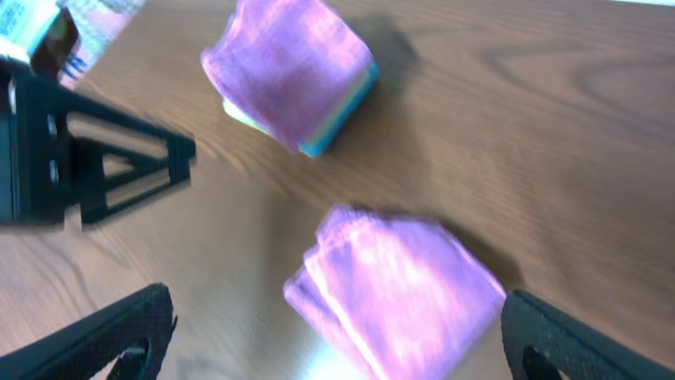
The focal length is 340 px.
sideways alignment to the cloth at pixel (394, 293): right: 4.9 cm
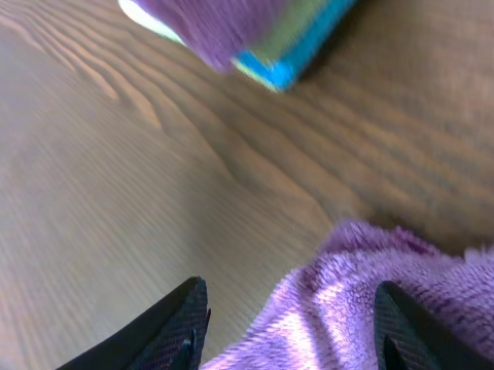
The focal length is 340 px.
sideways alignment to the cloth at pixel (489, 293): right: 6.1 cm
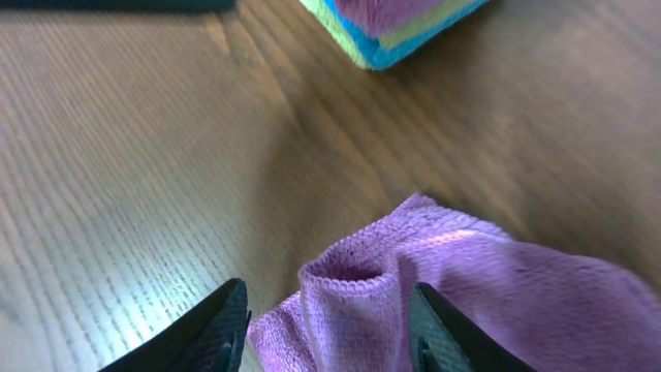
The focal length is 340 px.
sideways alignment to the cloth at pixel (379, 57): right: 2.9 cm
